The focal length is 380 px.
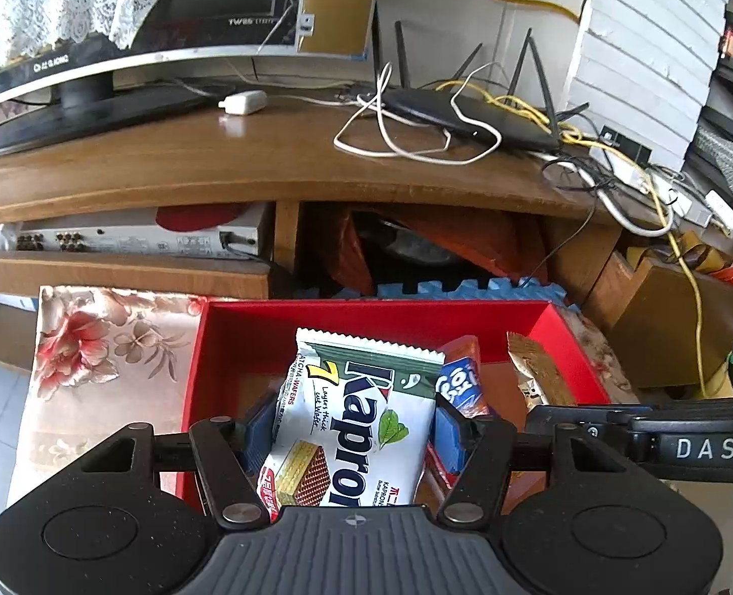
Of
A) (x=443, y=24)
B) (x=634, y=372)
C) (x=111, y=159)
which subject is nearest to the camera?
(x=111, y=159)

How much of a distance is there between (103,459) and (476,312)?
27.1cm

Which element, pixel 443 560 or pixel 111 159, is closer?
pixel 443 560

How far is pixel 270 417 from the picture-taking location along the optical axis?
12.1 centimetres

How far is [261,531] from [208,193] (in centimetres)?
25.9

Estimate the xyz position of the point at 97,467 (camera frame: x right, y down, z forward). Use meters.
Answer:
(-0.061, 0.038, 0.062)

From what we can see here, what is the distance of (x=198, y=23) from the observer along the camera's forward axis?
337 millimetres

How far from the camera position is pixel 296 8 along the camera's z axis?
345mm

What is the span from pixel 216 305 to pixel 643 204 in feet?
1.794

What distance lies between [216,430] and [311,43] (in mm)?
450

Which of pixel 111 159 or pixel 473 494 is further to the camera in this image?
pixel 111 159

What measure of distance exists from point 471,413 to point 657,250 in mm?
368

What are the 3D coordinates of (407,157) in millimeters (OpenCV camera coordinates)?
(39, -132, 336)

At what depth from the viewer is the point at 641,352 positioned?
436mm

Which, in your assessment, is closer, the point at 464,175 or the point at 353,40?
the point at 464,175

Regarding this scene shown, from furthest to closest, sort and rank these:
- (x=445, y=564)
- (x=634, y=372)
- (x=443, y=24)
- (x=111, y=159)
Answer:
(x=443, y=24) → (x=634, y=372) → (x=111, y=159) → (x=445, y=564)

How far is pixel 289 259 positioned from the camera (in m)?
0.353

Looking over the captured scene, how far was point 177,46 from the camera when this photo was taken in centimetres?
35.1

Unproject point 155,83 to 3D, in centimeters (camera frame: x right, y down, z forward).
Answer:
(-36.2, -37.9, 50.0)

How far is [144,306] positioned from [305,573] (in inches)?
12.95

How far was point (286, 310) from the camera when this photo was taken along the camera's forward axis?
0.258 meters

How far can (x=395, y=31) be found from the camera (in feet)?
1.726

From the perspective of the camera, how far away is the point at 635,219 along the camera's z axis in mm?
357
